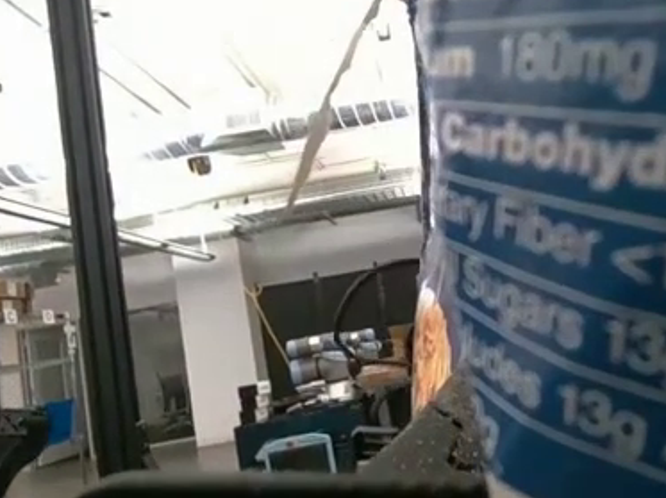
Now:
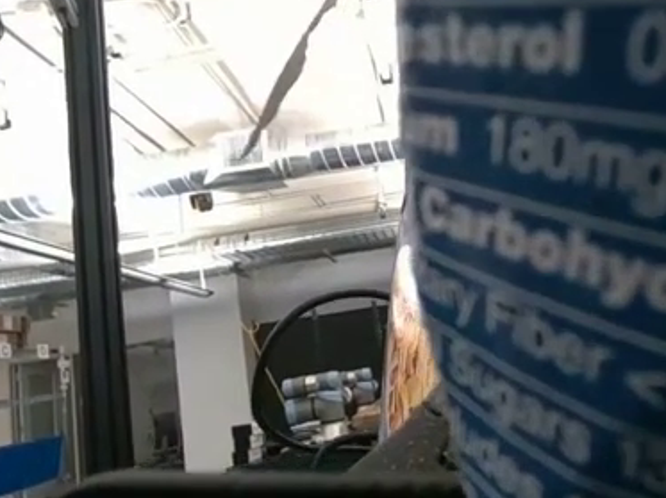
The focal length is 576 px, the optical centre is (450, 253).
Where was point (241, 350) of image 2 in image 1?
[245, 313]
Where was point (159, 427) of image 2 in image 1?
[167, 390]
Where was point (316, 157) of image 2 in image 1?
[314, 119]
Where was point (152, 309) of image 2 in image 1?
[154, 274]
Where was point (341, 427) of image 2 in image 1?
[346, 386]
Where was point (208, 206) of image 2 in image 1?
[206, 169]
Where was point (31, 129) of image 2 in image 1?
[22, 93]
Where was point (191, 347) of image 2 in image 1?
[195, 311]
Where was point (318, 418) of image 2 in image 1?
[323, 378]
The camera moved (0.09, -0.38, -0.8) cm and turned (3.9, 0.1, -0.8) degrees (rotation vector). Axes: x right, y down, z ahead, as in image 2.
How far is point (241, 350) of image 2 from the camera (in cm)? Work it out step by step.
In image 1: (245, 313)
Lens distortion: small
Without the rotation = (245, 313) rotated by (-3.9, -0.1, 0.8) degrees = (241, 350)
Shift in x = 241 - 241 = 0 px, too small to triangulate
Estimated depth ≈ 434.9 cm
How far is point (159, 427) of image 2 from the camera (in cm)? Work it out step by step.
In image 1: (167, 390)
Lens distortion: small
Without the rotation = (167, 390) rotated by (-3.9, -0.1, 0.8) degrees = (158, 428)
Shift in x = 158 - 159 = -1 px, too small to triangulate
Estimated depth ≈ 417.7 cm
